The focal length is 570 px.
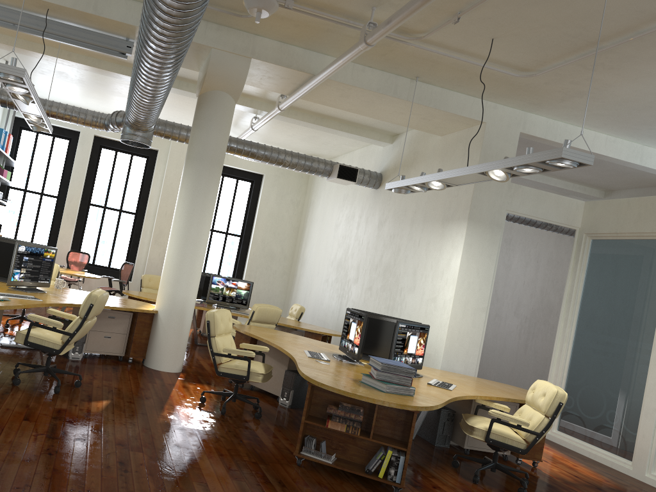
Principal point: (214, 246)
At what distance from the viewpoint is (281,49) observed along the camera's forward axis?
7.28 meters

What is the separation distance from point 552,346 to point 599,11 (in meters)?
8.65

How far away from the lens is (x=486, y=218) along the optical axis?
786cm

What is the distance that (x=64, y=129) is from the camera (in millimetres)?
13646

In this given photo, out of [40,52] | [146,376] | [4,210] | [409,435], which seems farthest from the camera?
[4,210]

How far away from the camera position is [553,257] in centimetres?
1232

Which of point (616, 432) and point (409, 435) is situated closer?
point (409, 435)

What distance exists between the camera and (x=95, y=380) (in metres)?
6.12

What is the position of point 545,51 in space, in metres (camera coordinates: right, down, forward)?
(3.57, -2.10, 6.13)

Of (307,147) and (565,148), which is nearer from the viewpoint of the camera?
(565,148)

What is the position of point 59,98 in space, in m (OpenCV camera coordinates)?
(-3.51, -3.32, 12.85)

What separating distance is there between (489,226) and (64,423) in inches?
246

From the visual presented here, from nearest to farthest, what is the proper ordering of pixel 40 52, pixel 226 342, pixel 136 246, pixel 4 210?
pixel 226 342
pixel 40 52
pixel 4 210
pixel 136 246

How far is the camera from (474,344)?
7.84 meters

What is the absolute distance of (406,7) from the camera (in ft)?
16.6

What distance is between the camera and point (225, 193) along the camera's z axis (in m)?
22.5

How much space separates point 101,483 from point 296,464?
71.0 inches

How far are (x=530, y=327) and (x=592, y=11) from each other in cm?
905

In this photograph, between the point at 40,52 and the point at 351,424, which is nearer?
the point at 351,424

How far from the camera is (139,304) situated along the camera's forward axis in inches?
304

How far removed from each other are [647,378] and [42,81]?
11.1 metres

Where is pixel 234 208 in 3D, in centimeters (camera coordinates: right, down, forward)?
(81, -150, 2269)

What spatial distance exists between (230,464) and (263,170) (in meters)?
10.7
